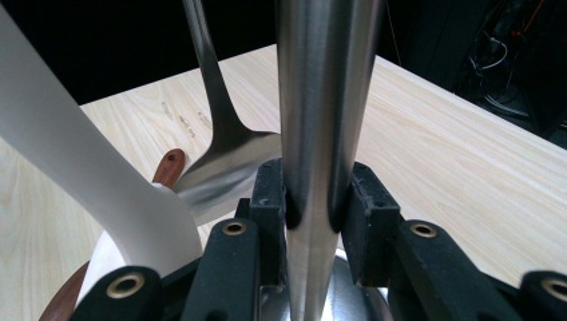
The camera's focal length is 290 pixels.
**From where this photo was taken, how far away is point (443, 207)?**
27.8 cm.

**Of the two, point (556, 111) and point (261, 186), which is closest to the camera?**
Point (261, 186).

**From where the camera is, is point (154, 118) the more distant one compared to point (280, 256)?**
Yes.

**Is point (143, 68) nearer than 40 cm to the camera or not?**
No.

